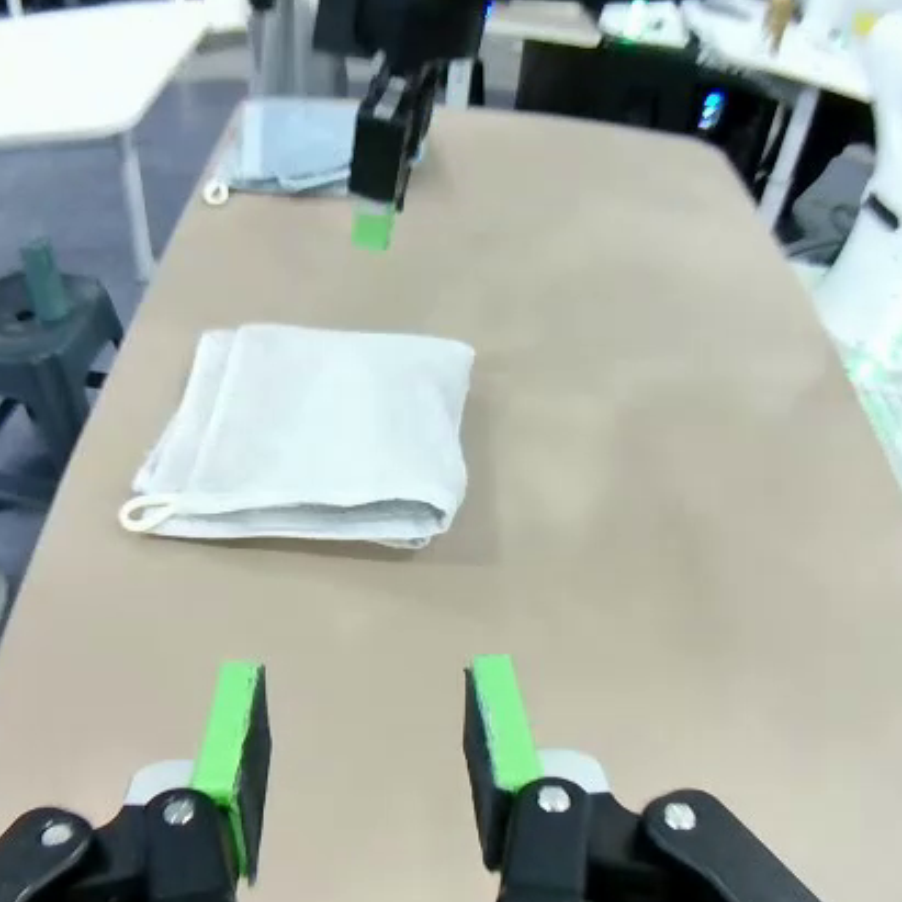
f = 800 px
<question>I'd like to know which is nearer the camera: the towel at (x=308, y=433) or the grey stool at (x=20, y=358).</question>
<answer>The towel, by the look of it.</answer>
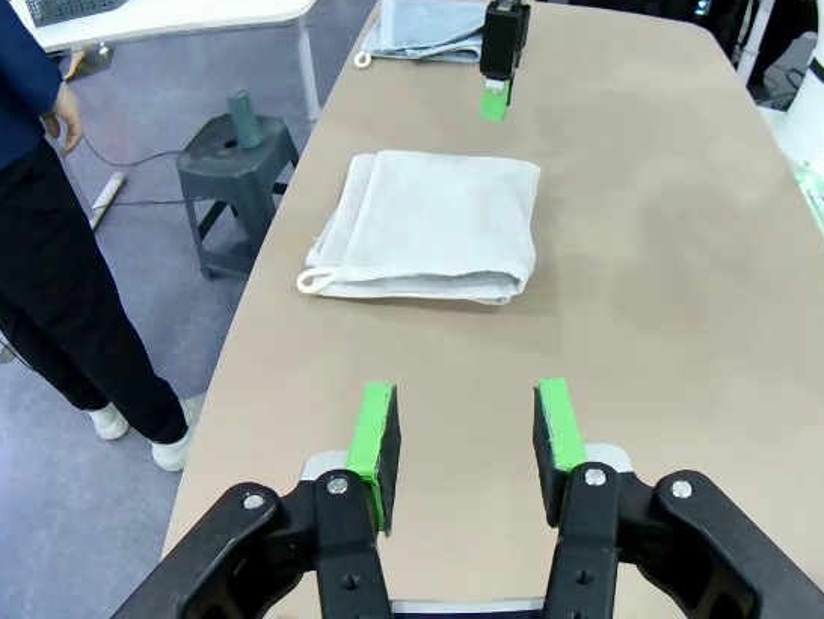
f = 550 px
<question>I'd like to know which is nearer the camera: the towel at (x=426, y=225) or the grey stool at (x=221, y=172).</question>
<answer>The towel, by the look of it.</answer>
